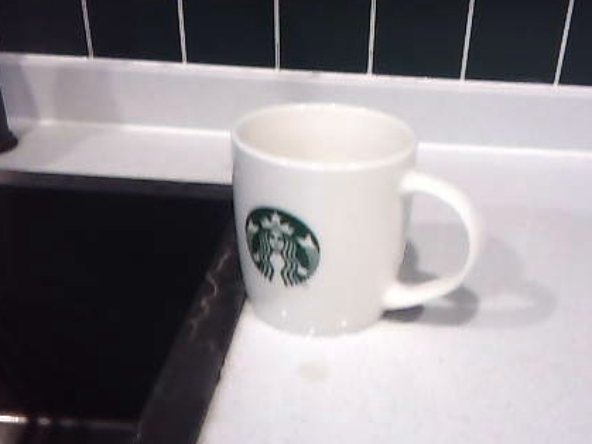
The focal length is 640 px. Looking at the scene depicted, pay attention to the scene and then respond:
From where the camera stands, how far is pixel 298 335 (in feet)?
1.008

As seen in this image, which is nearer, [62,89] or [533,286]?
[533,286]

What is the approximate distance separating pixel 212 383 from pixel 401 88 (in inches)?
12.84

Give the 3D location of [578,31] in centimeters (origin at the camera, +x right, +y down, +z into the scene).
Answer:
(22.5, -15.2, 49.9)

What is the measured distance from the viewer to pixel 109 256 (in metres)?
0.465

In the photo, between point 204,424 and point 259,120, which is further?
point 259,120

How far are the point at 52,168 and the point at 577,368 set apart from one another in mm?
379

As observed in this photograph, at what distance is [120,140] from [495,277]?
0.329m

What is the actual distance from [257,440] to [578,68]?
1.364ft

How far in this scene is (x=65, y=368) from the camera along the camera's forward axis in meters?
0.510

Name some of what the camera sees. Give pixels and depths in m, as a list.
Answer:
- sink [37,314]: 0.493 m
- mug [327,218]: 0.272 m
- white counter [574,399]: 0.266 m

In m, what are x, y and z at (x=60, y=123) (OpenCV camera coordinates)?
(-0.199, -0.083, 0.569)

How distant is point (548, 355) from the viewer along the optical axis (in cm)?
29.3

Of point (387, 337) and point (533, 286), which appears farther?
point (533, 286)

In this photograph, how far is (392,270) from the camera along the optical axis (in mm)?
303

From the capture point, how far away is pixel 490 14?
501 millimetres

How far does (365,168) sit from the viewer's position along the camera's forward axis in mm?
265

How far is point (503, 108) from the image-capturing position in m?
0.516
